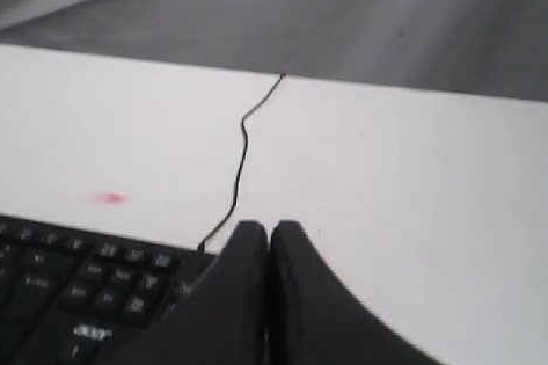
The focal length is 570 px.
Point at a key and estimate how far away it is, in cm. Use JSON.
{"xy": [34, 287], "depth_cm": 34.3}
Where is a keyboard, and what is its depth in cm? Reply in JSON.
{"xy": [8, 305], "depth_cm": 33.2}
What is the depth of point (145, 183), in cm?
49.1
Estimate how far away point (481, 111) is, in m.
0.640
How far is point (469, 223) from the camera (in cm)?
46.4
